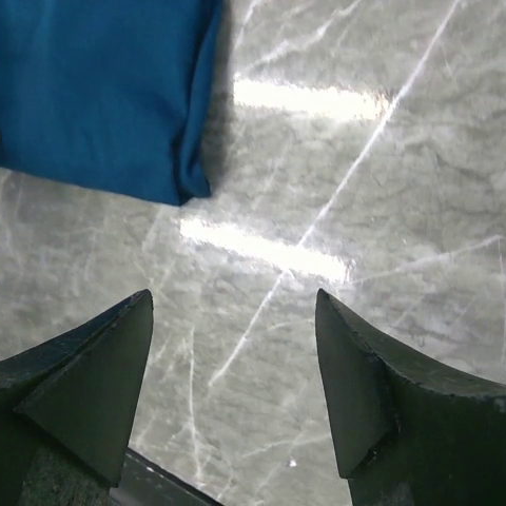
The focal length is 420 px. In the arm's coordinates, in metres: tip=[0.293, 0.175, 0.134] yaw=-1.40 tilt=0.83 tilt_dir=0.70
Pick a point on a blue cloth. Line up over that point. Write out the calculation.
Blue cloth: pixel (94, 89)
Going straight down, the gripper lands at: (337, 248)
Gap right in the picture ≈ -0.166 m
Gap up in the picture ≈ 0.104 m
Picture right, in the arm's axes = (cos(yaw), sin(yaw)) = (cos(-1.40), sin(-1.40)) = (0.170, -0.985)
Picture up, in the arm's axes = (-sin(yaw), cos(yaw)) = (0.985, 0.170)
Move = gap right · picture right + gap up · picture up = -0.166 · (0.170, -0.985) + 0.104 · (0.985, 0.170) = (0.074, 0.181) m
New position = tip + move = (0.293, 0.175) + (0.074, 0.181) = (0.367, 0.356) m
Distance to move = √(0.074² + 0.181²) = 0.196 m
Lined up before the move (within 0.02 m)? 0.196 ≥ 0.02, so no
